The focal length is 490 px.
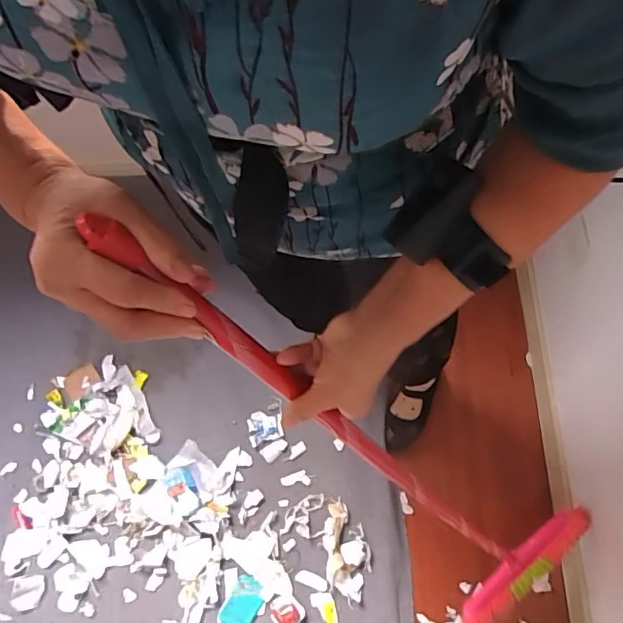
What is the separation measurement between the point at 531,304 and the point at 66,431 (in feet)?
4.182

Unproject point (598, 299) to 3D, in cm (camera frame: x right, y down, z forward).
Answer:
(61.1, -2.4, 95.6)

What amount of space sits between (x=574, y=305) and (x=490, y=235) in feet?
2.856

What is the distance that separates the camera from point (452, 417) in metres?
1.261

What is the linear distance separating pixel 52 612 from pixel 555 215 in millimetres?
1414

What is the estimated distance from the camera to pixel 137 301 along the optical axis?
32.0cm

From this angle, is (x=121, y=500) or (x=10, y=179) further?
(x=121, y=500)

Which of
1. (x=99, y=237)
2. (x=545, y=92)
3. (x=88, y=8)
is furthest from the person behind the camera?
(x=99, y=237)

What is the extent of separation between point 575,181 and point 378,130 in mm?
158

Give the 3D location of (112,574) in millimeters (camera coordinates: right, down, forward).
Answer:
(-467, 641, 1225)

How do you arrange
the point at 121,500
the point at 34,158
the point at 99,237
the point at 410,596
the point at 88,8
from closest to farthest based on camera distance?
1. the point at 88,8
2. the point at 99,237
3. the point at 34,158
4. the point at 410,596
5. the point at 121,500

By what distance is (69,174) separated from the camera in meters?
0.363

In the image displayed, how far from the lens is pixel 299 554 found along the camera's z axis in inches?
45.92

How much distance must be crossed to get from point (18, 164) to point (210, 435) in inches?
40.56

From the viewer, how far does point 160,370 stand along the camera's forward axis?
138.4 centimetres

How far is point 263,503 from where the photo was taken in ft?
4.018

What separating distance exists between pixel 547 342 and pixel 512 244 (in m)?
0.986

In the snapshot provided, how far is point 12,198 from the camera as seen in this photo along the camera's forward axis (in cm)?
36.7

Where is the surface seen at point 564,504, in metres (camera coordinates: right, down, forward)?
(0.612, 0.468, 1.068)

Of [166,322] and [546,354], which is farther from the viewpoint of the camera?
[546,354]

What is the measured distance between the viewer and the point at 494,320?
1327 millimetres

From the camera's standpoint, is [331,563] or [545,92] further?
[331,563]

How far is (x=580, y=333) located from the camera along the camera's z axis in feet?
3.372
